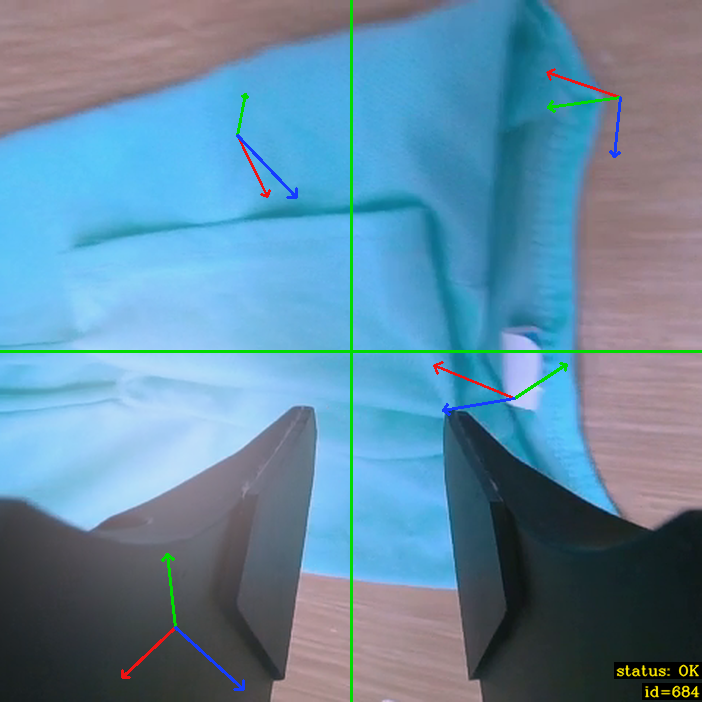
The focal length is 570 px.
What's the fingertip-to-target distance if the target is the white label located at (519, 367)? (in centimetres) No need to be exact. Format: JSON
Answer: {"result_cm": 7}
